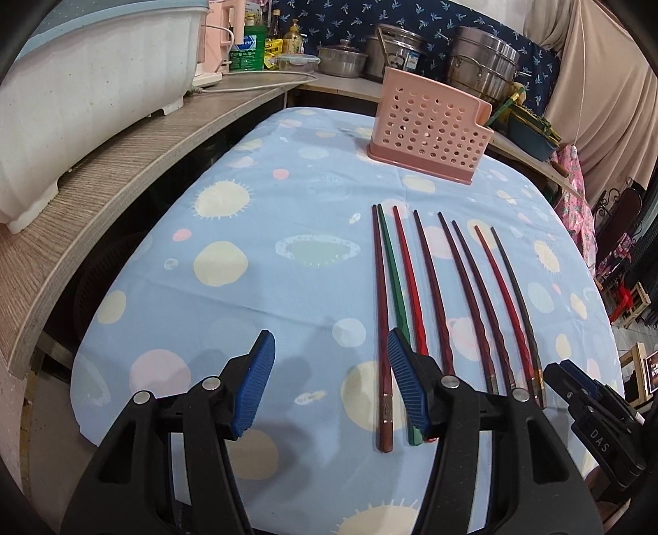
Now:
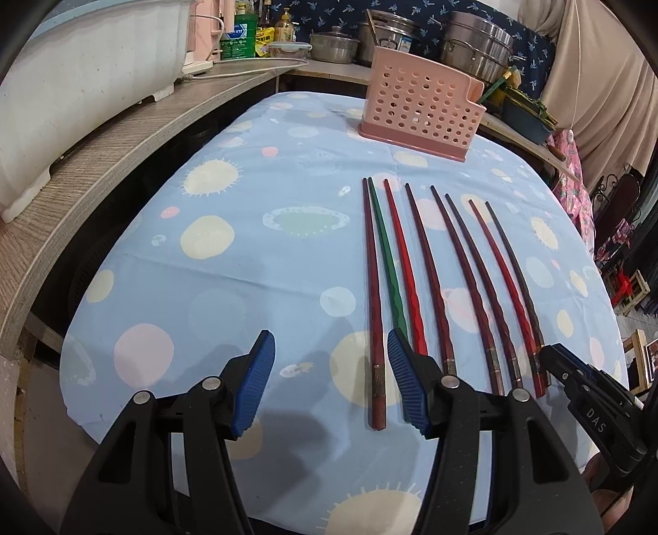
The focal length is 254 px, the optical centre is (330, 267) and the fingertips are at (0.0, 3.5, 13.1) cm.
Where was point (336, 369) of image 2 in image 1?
[347, 396]
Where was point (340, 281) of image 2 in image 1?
[351, 312]
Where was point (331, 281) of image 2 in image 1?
[343, 312]
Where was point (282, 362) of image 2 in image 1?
[296, 390]
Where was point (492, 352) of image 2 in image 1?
[492, 379]
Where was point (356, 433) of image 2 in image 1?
[364, 455]
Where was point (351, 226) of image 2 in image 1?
[362, 256]
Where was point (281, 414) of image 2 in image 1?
[294, 437]
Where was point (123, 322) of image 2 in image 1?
[137, 345]
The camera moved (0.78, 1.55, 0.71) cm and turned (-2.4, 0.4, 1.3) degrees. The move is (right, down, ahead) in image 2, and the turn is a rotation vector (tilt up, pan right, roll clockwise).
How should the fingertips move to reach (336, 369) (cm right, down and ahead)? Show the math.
In image 1: (347, 396)
Lens distortion: too large to triangulate
Depth ≈ 14.4 cm
Right of the camera ≈ 0.4 cm
Down from the camera ≈ 6.2 cm
Offset = (right, down, depth) − fingertips = (0.4, 6.2, 14.4) − (0.0, 3.5, 13.1) = (0.4, 2.7, 1.3) cm
If I closed now, would that point be between the fingertips? no
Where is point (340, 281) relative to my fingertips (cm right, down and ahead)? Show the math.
In image 1: (351, 312)
Lens distortion: small
With the camera's turn undone = (351, 312) rotated by (2.4, -0.4, -1.3) degrees = (350, 301)
Disparity in y = 301 − 281 = 20 px
Pixels from centre = 301 − 267 = 34 px
Depth = (focal length × move down − pixels from centre × move ahead) / disparity = (254 × 1.55 − 34 × 0.71) / 20 = (393.7 − 24.14) / 20 = 369.56 / 20 = 18.5 cm
Right of the camera = (x − centre x) × depth / focal length = (340 − 330) × 18.5 / 254 = 0.7 cm
Down from the camera = (y − centre y) × depth / focal length = (281 − 267) × 18.5 / 254 = 1.0 cm
Offset = (right, down, depth) − fingertips = (0.7, 1.0, 18.5) − (0.0, 3.5, 13.1) = (0.7, -2.5, 5.4) cm
If I closed now, would that point be between the fingertips? no
